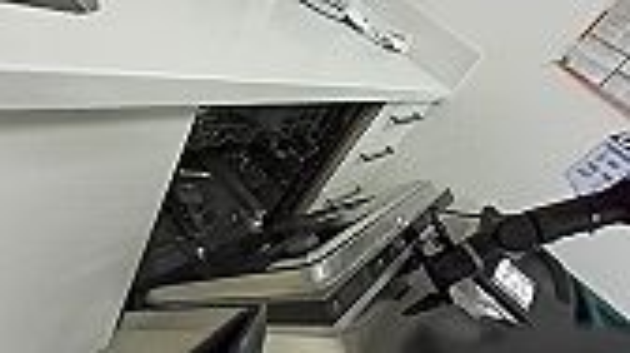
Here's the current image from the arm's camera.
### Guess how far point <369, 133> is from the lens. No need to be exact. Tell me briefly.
It's 42 inches away.

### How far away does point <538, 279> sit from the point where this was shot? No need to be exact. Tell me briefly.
Somewhere near 43 inches.

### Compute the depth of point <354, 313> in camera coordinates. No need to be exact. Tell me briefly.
19 inches.

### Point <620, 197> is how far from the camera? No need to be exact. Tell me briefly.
Point <620, 197> sits about 24 inches away.

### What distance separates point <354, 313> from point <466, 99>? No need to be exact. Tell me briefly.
It's about 45 inches.

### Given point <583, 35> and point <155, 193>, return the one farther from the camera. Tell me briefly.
Point <583, 35> is further away.

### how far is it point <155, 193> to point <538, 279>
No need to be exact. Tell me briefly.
My estimate is 45 inches.

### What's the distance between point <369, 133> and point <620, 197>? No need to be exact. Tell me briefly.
roughly 24 inches

